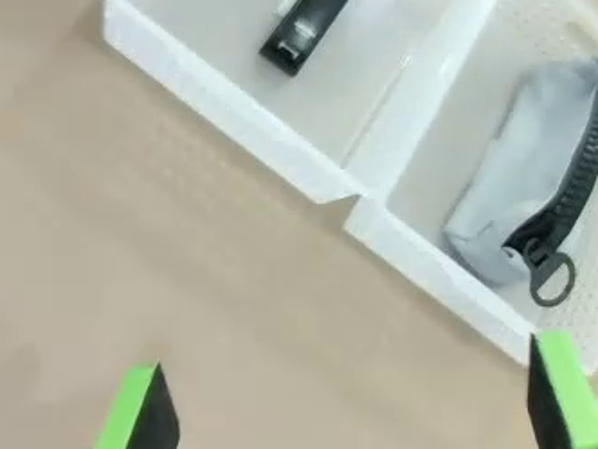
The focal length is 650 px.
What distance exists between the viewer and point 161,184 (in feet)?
1.378

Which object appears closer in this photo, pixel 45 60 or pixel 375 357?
pixel 45 60

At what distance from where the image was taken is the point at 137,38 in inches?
15.08

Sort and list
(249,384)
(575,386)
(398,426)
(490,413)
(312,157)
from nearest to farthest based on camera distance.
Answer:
(575,386)
(312,157)
(249,384)
(398,426)
(490,413)

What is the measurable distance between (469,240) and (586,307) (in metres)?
0.113

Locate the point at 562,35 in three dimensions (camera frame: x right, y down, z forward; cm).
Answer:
(24.2, -16.9, 54.6)

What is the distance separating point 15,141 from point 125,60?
0.094m

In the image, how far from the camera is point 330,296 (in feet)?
1.478

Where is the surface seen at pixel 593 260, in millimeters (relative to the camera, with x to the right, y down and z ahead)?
(245, 33, 506)

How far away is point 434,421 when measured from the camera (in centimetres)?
46.3

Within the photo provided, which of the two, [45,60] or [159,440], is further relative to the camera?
[45,60]

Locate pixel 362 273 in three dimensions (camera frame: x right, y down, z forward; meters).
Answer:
(0.046, 0.035, 0.463)

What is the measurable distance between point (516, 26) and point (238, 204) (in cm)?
32.1

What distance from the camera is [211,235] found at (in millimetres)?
426

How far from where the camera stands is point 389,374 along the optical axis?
1.497ft

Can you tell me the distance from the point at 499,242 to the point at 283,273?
0.154 metres

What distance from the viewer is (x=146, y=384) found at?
131mm

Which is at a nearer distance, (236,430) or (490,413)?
(236,430)

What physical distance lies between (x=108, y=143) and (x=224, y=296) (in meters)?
0.125

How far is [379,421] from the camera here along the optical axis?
0.445 m

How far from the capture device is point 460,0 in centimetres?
51.9

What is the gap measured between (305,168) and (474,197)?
0.160 meters

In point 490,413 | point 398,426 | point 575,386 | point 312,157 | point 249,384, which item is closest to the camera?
point 575,386
